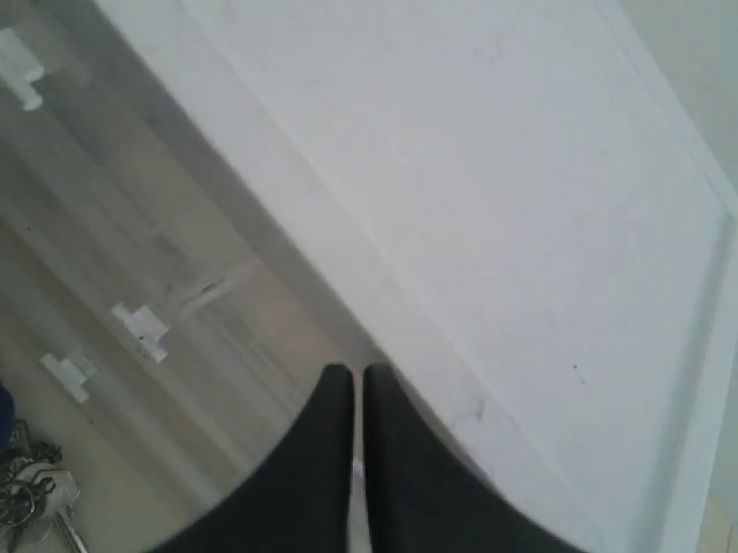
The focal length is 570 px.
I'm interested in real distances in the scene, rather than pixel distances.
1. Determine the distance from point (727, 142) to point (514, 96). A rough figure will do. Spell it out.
Three hundred eleven millimetres
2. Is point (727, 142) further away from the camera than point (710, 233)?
Yes
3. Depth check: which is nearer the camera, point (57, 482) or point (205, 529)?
Point (205, 529)
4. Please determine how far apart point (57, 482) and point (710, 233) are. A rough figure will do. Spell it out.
Three hundred fifty-seven millimetres
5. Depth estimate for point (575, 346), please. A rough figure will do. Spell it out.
Two hundred three millimetres
